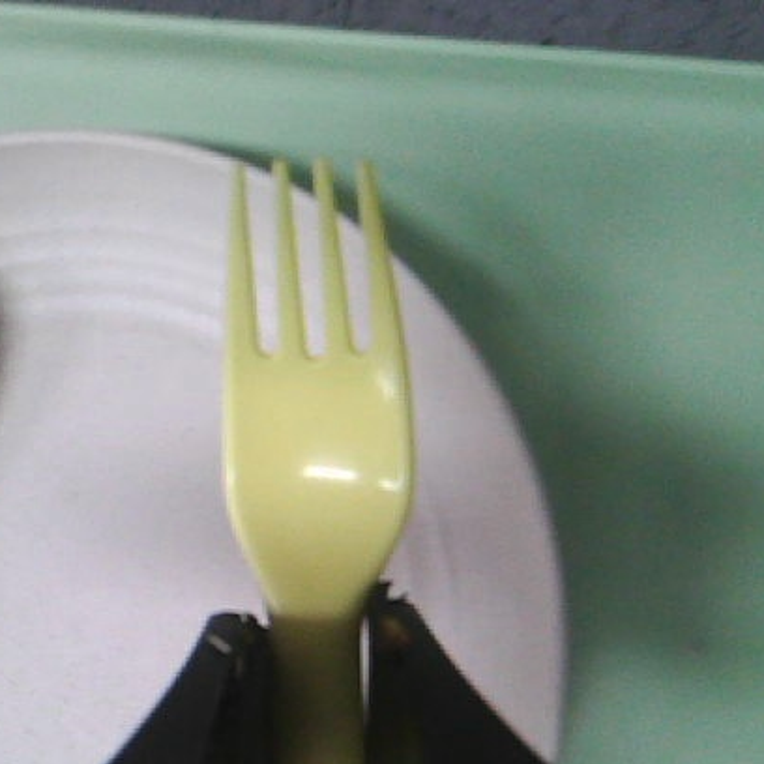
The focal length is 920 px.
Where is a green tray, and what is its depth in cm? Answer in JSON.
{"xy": [663, 238], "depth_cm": 22.2}
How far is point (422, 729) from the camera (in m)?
0.083
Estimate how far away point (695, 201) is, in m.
0.221
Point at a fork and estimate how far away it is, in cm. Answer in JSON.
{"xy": [317, 426], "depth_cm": 11.6}
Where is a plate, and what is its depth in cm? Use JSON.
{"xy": [75, 560], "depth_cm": 22.7}
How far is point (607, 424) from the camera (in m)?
0.221
